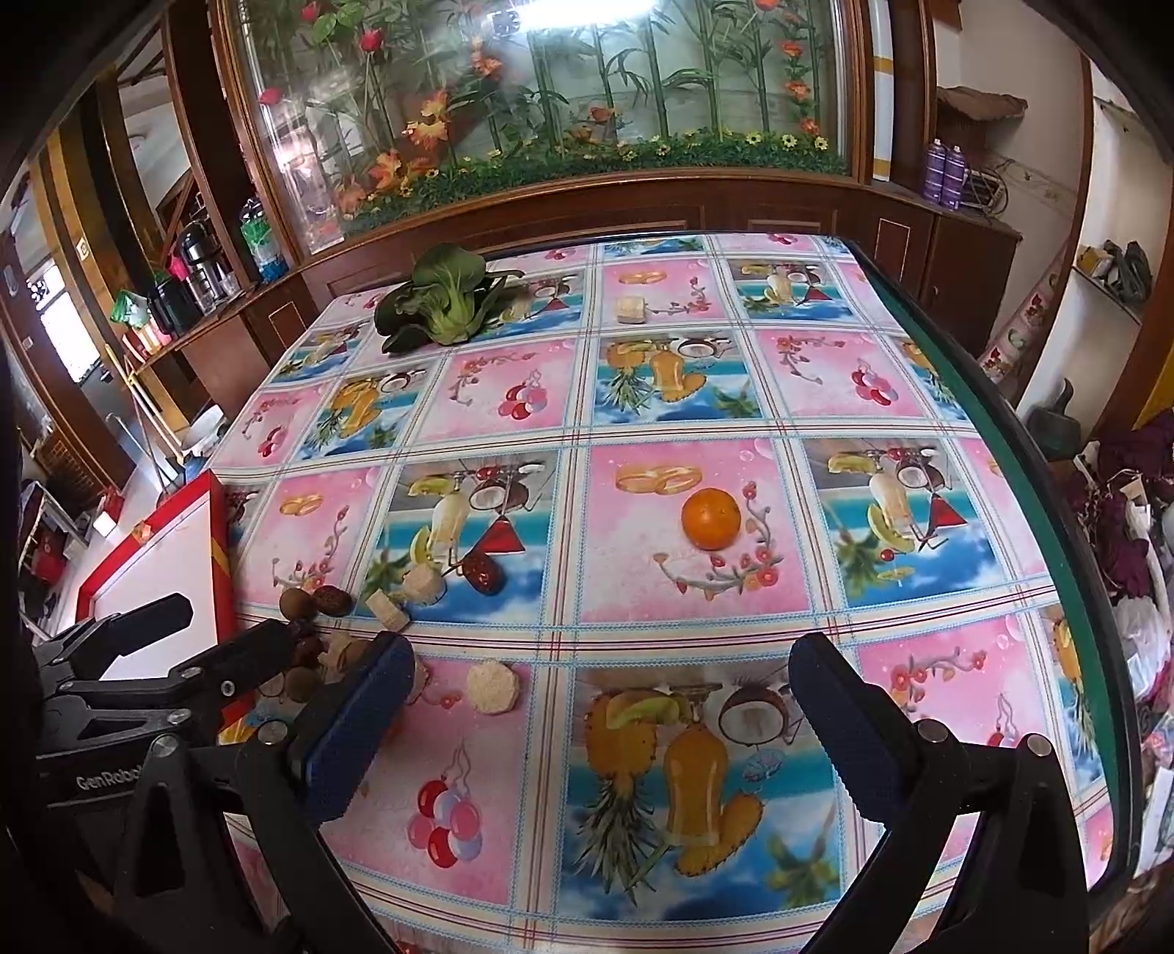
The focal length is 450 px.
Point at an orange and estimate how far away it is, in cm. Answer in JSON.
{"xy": [711, 518], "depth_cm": 25.8}
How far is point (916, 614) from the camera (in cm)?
20.0
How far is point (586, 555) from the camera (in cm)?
25.6
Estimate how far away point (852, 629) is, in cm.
20.4
